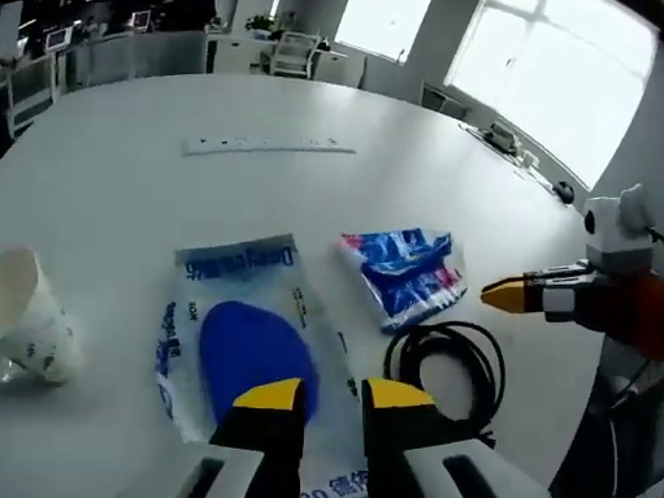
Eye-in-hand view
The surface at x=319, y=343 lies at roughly 19 cm from the camera.
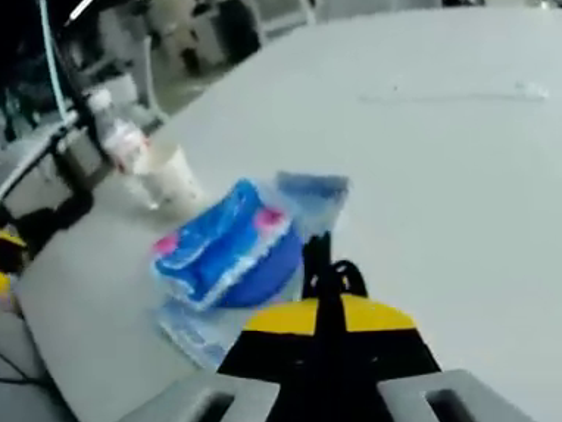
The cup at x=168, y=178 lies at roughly 34 cm from the camera.
